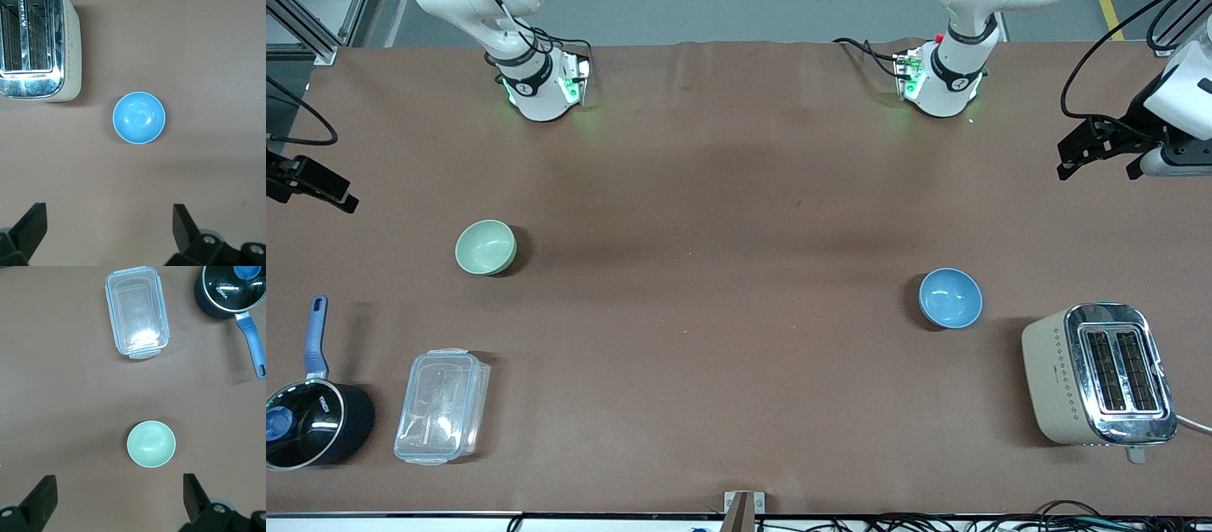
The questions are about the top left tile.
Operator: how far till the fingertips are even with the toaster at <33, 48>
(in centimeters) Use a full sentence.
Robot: The axial distance from the jaws to the toaster at <33, 48> is 29.8 centimeters.
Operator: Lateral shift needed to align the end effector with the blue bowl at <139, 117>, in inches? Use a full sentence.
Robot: The TCP must translate sideways to align with the blue bowl at <139, 117>, by 2.1 inches right.
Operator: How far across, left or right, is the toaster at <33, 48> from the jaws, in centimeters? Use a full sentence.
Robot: Compared with the fingertips, the toaster at <33, 48> sits off to the side by 17.6 centimeters left.
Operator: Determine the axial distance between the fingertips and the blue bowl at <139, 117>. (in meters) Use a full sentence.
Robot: Along the tool axis, the blue bowl at <139, 117> sits beyond the tool tip by 0.440 meters.
